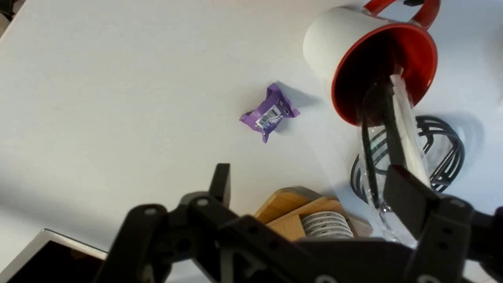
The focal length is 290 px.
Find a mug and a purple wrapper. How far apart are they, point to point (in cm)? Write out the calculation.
Mug: pixel (344, 56), depth ≈ 22.3 cm
Purple wrapper: pixel (276, 109), depth ≈ 33.5 cm
Offset in the image plane ≈ 5.2 cm
Depth offset = 33.5 − 22.3 = 11.2 cm
Distance = √(offset in the image plane² + depth offset²) = √(5.2² + 11.2²) = 12.3 cm
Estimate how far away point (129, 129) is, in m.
0.35
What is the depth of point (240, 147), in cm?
38.6
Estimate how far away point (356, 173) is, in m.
0.43
